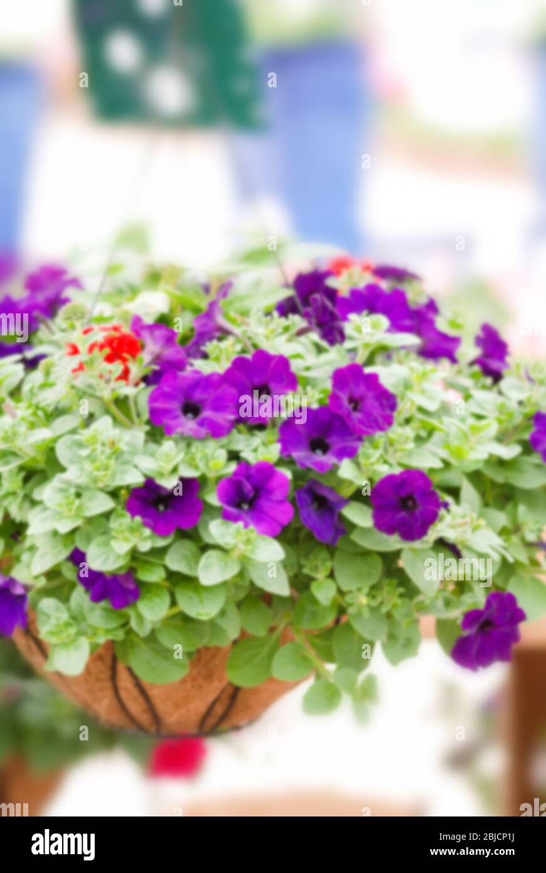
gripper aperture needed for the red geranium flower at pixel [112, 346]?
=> 0.05 m
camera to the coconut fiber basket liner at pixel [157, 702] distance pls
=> 1.17 m
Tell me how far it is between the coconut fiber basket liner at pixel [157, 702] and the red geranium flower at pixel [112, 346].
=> 0.28 m
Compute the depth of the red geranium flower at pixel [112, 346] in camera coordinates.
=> 1.12 m
